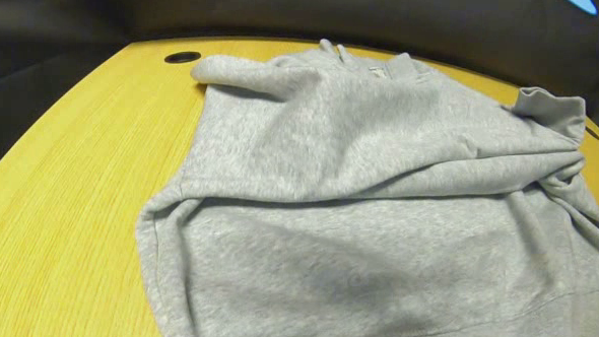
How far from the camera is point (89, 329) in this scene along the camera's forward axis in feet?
0.393

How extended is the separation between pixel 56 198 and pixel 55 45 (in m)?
0.411

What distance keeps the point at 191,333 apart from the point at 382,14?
60.1cm

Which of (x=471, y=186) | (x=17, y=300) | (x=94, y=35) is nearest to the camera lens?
(x=17, y=300)

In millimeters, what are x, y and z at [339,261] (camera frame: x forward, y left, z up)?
(168, -23, -56)

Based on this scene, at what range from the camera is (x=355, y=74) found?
0.258 metres

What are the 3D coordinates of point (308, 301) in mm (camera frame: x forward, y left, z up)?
(148, -6, -74)

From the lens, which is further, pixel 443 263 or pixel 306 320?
pixel 443 263

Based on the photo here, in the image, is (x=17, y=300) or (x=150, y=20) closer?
(x=17, y=300)

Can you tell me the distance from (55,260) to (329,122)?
207mm

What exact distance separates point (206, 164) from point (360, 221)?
0.111 meters

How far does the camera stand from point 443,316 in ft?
0.486

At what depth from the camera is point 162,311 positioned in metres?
0.134

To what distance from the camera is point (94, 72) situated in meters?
0.396

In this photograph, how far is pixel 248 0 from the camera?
1.553 ft

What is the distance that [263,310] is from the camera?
14.2cm

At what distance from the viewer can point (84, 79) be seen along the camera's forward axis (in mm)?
376
